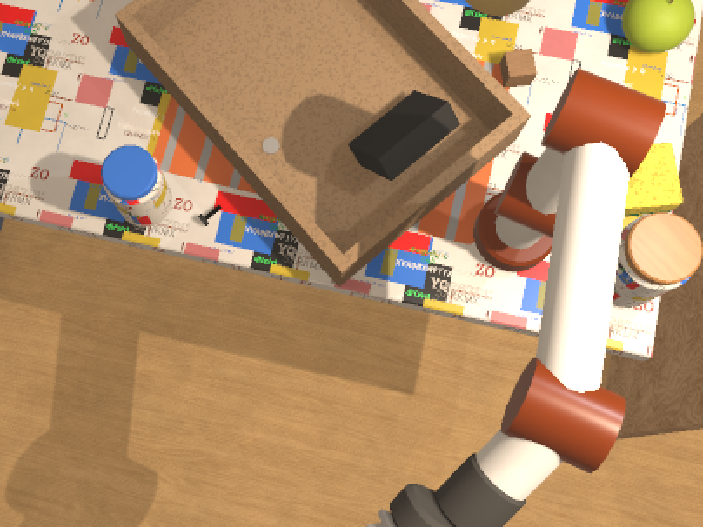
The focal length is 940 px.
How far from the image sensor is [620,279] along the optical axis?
0.961m

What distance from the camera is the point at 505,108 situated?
1004mm

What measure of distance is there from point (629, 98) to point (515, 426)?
0.260 meters

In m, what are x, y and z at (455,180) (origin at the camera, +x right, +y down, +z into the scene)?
(0.107, -0.087, 0.987)

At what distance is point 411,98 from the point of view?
104.4 cm

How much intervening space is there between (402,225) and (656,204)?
272 millimetres

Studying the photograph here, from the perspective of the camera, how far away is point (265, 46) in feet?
3.546

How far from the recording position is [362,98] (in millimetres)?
1072

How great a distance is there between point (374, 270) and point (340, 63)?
0.246 m

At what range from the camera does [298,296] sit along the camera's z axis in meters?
1.797

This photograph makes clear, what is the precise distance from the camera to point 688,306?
147.0 centimetres

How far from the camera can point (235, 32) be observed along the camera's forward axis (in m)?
1.083

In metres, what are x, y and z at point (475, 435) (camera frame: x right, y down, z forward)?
(0.227, 0.317, 1.756)

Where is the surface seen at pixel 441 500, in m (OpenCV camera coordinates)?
(0.070, 0.187, 0.752)

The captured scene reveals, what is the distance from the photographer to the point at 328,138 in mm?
1059
